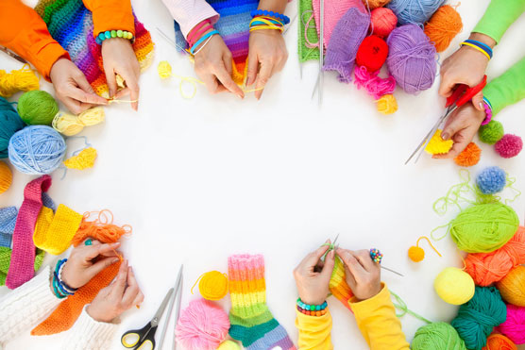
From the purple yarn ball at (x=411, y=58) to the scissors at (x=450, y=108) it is 14 centimetres.
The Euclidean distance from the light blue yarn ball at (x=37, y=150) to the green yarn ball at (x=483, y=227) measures 85 centimetres.
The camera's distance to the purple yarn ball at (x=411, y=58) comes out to 81 centimetres.
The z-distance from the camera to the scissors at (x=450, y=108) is 88 centimetres.
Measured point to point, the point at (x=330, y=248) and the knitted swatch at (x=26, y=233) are 59 centimetres apart.
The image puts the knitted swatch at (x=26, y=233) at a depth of 84 centimetres.
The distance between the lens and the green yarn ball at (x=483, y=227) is 82 centimetres.
